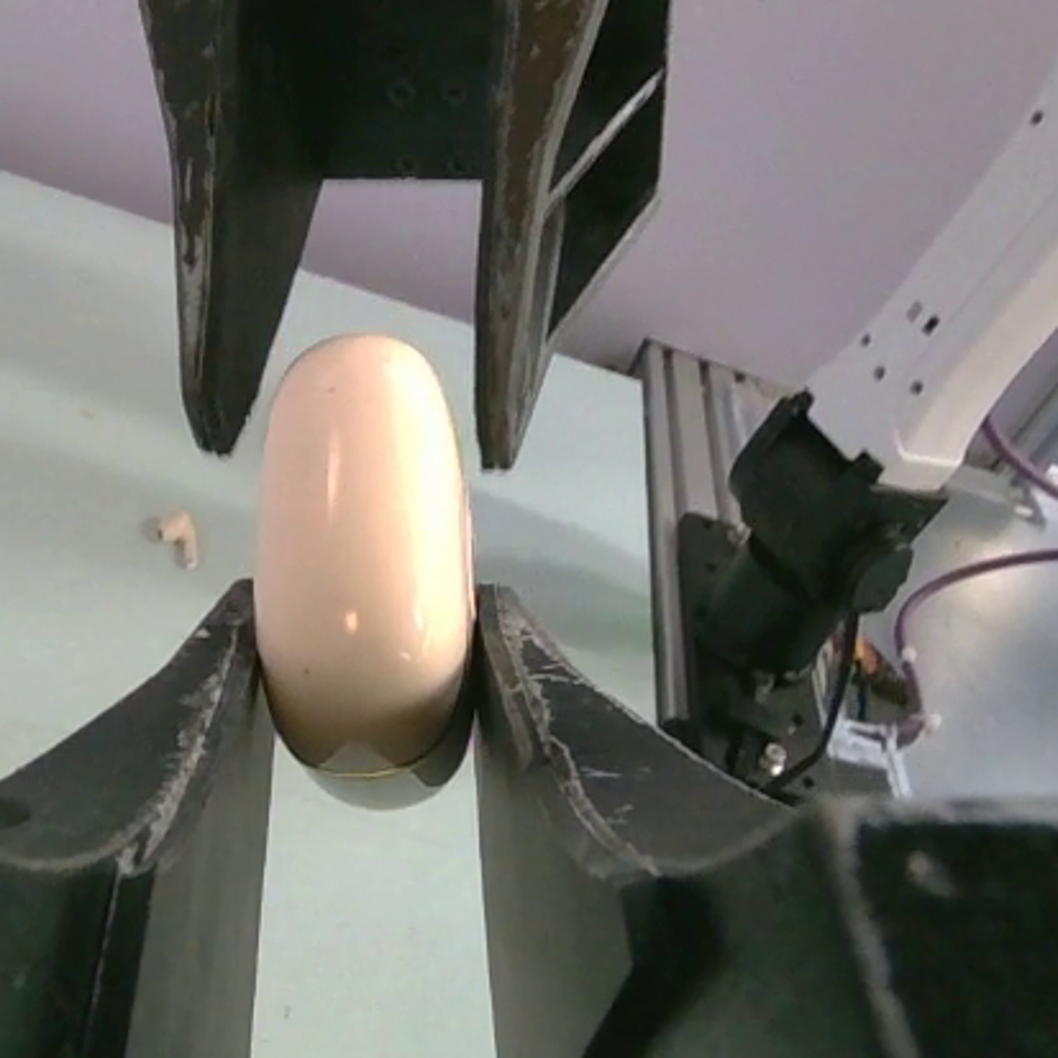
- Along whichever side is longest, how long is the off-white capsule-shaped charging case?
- I'd put the off-white capsule-shaped charging case at 5.3 centimetres.
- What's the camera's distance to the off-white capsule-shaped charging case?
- Close to 11.1 centimetres.
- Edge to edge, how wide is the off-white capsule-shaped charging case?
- Looks like 2.3 centimetres.
